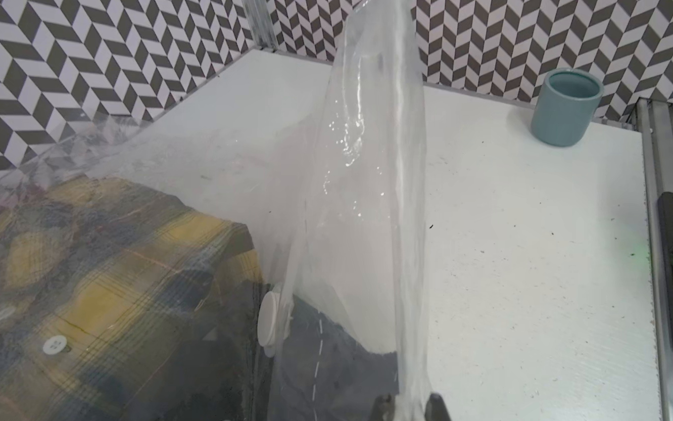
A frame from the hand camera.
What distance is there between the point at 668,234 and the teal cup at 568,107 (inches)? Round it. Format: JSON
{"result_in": 7}

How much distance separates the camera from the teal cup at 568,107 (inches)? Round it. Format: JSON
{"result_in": 15}

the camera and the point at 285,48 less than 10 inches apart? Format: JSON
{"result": false}

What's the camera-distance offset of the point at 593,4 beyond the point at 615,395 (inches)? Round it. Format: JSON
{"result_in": 7}

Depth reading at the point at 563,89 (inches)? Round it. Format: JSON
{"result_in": 17}

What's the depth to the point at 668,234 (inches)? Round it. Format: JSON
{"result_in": 12}

